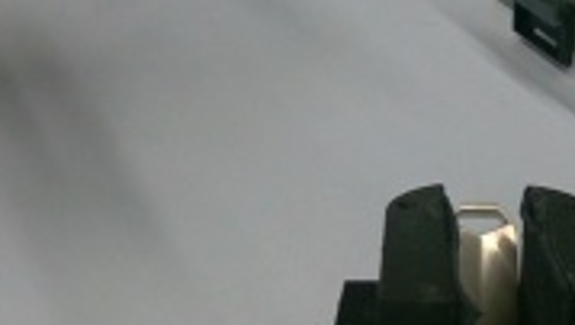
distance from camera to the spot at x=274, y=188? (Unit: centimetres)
About 23.4 centimetres from the camera.
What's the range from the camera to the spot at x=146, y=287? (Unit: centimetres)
It's about 22.3 centimetres away.
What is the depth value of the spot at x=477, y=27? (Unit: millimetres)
The spot at x=477, y=27 sits about 258 millimetres away.
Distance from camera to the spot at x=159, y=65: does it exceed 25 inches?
nope
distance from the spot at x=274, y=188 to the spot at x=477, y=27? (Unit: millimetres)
It comes to 98 millimetres.
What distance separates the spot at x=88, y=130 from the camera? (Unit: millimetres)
Approximately 279 millimetres.
